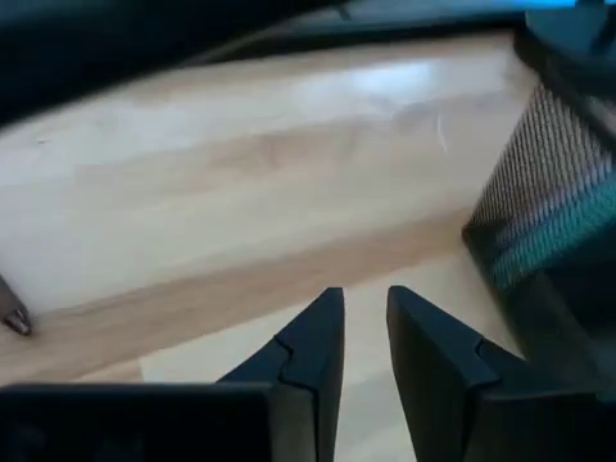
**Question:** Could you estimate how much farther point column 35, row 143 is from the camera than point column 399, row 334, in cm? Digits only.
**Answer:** 16.1

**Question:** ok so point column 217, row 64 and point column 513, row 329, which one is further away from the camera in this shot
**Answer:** point column 217, row 64

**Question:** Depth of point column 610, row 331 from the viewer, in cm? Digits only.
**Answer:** 18.9

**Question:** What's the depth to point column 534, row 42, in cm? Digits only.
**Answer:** 35.9

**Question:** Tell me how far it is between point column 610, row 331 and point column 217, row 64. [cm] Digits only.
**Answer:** 30.8

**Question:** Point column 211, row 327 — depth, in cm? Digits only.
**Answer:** 18.3

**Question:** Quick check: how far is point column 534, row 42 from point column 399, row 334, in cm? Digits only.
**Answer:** 37.6

